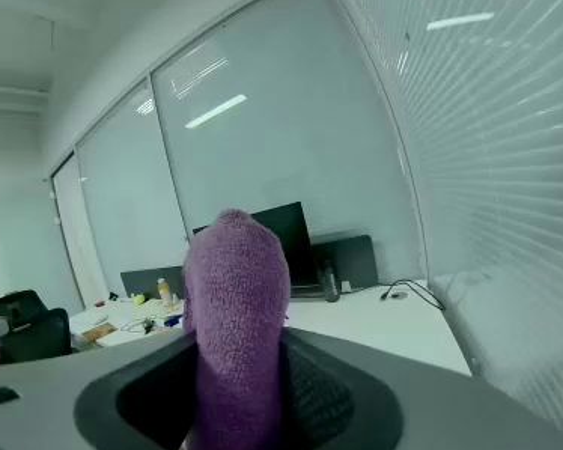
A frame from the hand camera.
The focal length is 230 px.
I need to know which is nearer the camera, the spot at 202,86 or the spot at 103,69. It looks like the spot at 202,86 is nearer.
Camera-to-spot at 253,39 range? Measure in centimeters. I'd estimate 102cm.
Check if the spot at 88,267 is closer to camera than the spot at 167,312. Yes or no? No
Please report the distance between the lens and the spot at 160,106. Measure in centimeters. Somewhere near 128cm.
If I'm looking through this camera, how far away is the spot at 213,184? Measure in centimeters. About 123cm from the camera.
